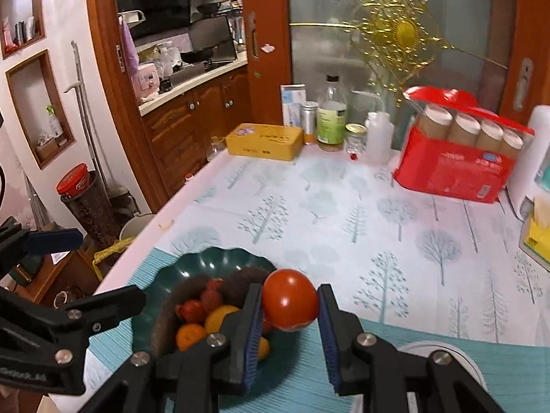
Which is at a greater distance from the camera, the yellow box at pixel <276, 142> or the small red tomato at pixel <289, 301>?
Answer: yellow box
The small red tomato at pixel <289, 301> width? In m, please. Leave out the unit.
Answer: 0.025
